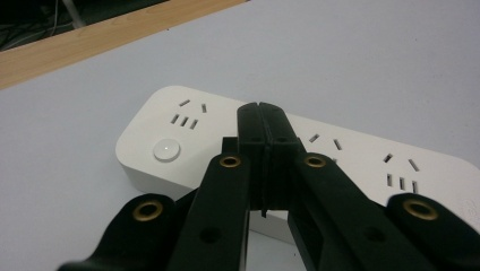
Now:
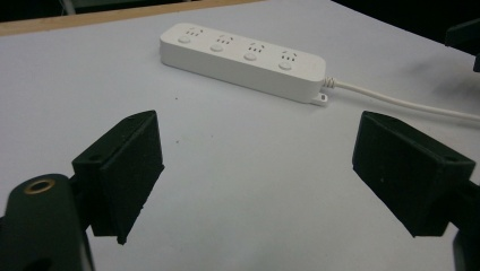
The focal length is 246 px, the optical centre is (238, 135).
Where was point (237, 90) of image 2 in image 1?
[288, 263]
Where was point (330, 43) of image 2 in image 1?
[436, 68]
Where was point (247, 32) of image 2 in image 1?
[286, 60]
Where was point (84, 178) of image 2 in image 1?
on the gripper
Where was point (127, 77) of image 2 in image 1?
[58, 246]
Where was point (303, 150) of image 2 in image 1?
out of view
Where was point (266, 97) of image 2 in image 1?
out of view
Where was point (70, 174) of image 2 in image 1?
out of view
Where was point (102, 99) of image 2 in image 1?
out of view
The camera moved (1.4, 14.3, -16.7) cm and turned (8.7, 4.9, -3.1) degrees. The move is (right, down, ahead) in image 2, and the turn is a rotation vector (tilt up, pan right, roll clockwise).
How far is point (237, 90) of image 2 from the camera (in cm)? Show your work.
Match in image 1: (288, 263)
Lens distortion: small
Without the rotation = (288, 263) rotated by (-8.7, -4.9, 3.1) degrees = (262, 315)
Shift in y = 315 - 90 = 225 px
Pixels from centre = 315 - 135 = 180 px
Depth = (focal length · move down - pixels from centre · move ahead) / shift = (246 · 14.3 - 180 · (-16.7)) / 225 = (3517.8 - (-3006)) / 225 = 6523.8 / 225 = 29.0 cm
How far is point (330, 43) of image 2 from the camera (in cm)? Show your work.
Match in image 1: (436, 68)
Lens distortion: small
Without the rotation = (436, 68) rotated by (-8.7, -4.9, 3.1) degrees = (401, 119)
Shift in y = 119 - 43 = 76 px
Pixels from centre = 119 - 135 = -16 px
Depth = (focal length · move down - pixels from centre · move ahead) / shift = (246 · 14.3 - (-16) · (-16.7)) / 76 = (3517.8 - 267.2) / 76 = 3250.6 / 76 = 42.8 cm
